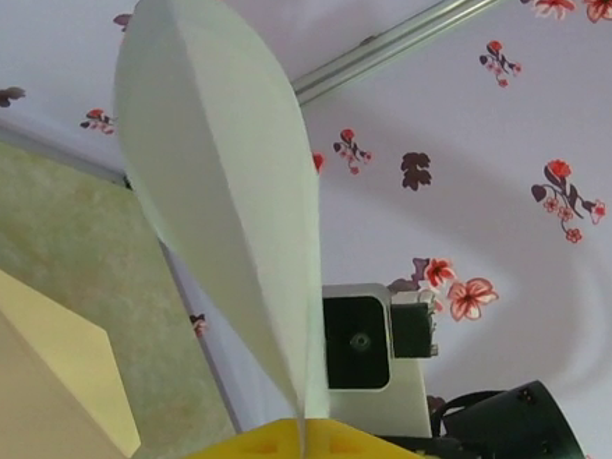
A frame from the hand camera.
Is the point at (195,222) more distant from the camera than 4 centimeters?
Yes.
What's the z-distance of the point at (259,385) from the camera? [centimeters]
Approx. 81.2 centimeters.
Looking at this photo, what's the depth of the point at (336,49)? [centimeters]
Approx. 79.6 centimeters.
